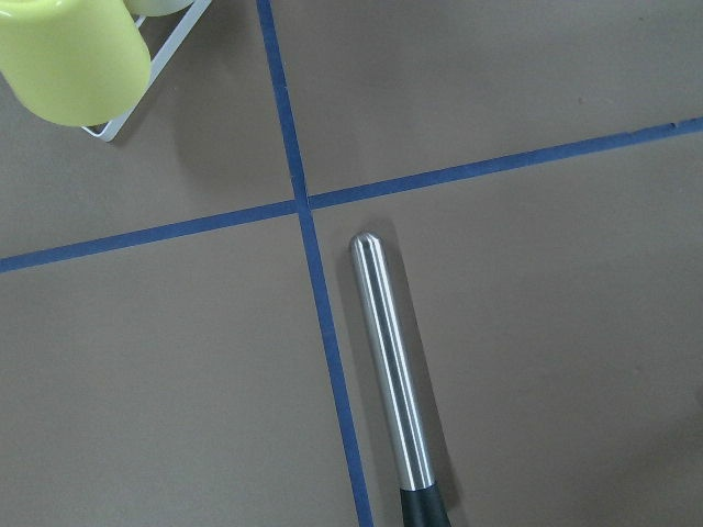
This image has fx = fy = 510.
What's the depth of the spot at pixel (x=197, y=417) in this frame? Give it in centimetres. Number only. 36.0
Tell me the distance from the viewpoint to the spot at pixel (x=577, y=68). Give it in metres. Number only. 0.357
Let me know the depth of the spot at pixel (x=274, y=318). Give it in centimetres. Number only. 36.0
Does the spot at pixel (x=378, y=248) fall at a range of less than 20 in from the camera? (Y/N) Y.
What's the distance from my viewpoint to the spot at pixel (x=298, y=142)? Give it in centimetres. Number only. 36.2
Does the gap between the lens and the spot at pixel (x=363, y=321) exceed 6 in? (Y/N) Y.
